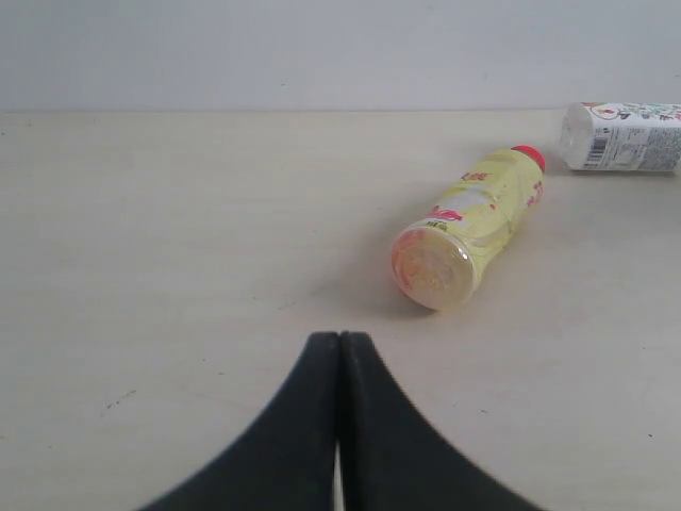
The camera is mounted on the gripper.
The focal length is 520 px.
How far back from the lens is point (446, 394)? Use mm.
Its depth is about 314 mm.
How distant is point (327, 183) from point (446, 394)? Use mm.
Straight line: 262 mm.
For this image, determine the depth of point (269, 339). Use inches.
I'd estimate 13.7 in.
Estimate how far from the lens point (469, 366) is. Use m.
Depth: 0.332 m.
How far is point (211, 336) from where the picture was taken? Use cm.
It's about 34.8 cm away.
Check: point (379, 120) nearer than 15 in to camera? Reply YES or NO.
NO
